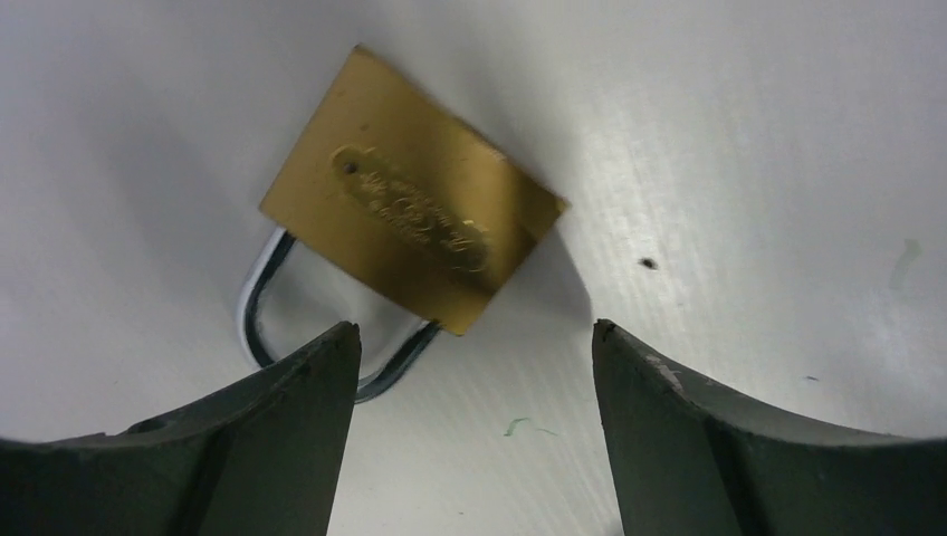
What's the horizontal offset of the large brass padlock seen at (413, 207) from the tool tip in this view?
Answer:
That's 1.7 cm to the left.
Estimate how much forward motion is left before the fingertips come level with the large brass padlock seen at (413, 207).
Answer:
The large brass padlock seen at (413, 207) is 1.8 cm ahead.
